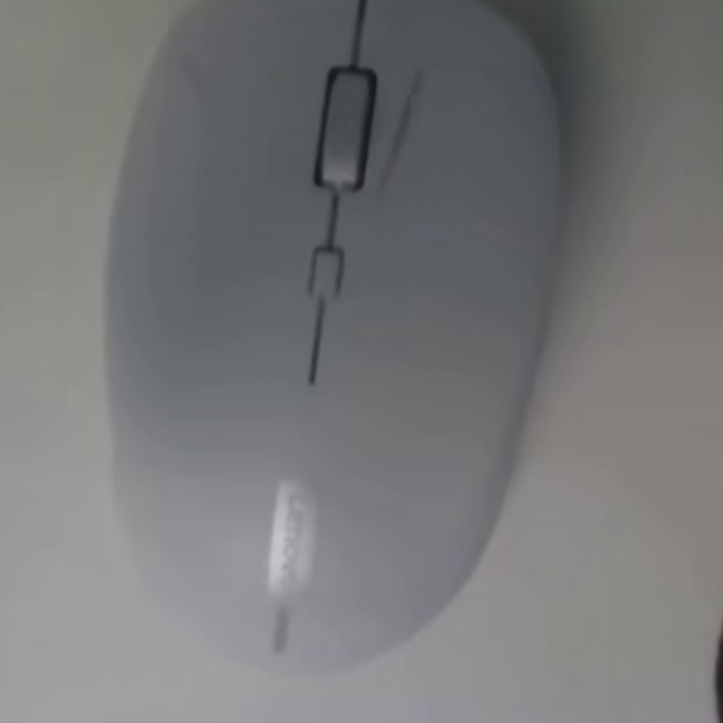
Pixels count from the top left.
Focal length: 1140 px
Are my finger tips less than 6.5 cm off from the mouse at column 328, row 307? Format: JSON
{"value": true}
